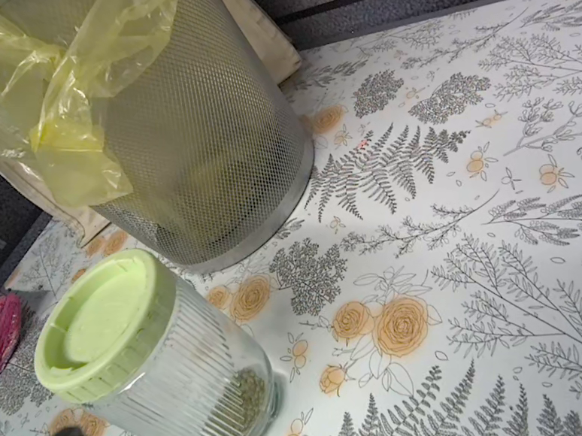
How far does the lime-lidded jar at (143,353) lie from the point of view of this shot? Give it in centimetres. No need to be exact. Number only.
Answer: 26
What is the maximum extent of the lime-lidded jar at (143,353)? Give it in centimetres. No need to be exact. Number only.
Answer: 15
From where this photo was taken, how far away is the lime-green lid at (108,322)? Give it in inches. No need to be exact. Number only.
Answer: 11
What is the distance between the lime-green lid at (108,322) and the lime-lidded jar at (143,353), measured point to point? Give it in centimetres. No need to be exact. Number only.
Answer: 3
